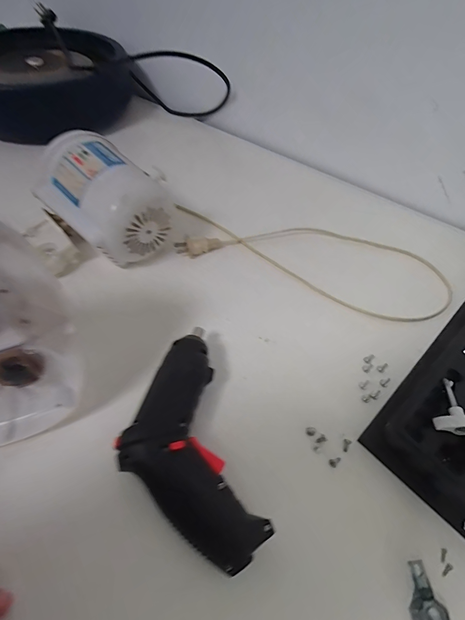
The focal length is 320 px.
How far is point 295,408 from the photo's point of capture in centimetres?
29.4

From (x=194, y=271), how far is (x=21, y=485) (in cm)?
25.5

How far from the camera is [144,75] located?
0.543 m

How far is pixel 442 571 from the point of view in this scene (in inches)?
8.93

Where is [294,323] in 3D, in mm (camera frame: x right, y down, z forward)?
(68, 15, 353)

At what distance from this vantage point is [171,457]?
23.3 centimetres

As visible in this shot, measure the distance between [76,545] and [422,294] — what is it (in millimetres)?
418

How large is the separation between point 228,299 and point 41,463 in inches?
8.95

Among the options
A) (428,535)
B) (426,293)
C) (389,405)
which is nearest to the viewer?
(428,535)

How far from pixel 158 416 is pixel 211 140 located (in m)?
0.558

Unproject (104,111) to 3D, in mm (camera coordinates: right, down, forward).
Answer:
(-252, -392, 630)

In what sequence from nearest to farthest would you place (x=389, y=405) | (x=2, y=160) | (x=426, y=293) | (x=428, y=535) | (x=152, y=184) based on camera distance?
(x=428, y=535), (x=389, y=405), (x=152, y=184), (x=426, y=293), (x=2, y=160)

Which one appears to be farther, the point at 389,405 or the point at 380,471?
the point at 389,405

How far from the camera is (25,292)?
0.220 m

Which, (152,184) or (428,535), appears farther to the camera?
(152,184)

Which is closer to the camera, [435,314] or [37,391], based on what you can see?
[37,391]

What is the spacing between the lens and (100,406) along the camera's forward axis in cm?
27.9

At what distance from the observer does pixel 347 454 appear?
27.0 centimetres

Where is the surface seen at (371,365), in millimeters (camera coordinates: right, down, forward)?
(139, 56, 320)

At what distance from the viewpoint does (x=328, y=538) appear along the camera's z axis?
24.5 centimetres

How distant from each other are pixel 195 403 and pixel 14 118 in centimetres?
63.5

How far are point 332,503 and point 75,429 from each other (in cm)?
21.9

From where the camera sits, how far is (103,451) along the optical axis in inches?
10.49
